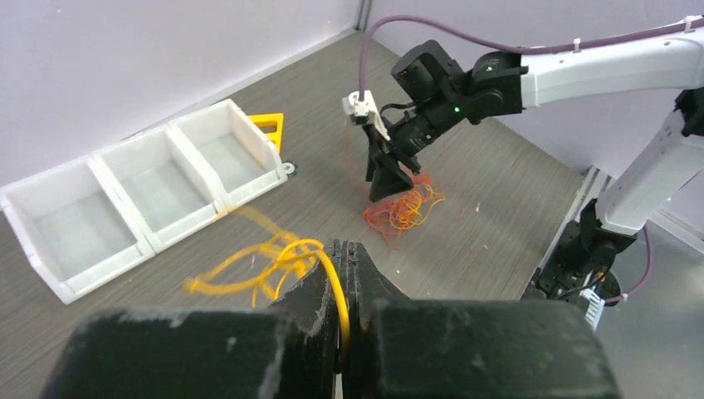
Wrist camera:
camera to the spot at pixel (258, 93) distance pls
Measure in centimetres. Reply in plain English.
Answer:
The spot at pixel (258, 93) sits 80.0 centimetres from the camera.
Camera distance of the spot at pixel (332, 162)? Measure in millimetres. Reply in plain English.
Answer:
The range from the camera to the spot at pixel (332, 162) is 724 millimetres.
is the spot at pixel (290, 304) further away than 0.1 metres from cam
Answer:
No
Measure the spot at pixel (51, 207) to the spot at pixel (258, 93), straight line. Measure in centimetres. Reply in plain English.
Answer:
Measured in 3D, the distance from the spot at pixel (51, 207) to the spot at pixel (258, 93) is 43.6 centimetres.
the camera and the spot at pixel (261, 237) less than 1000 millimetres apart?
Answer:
Yes
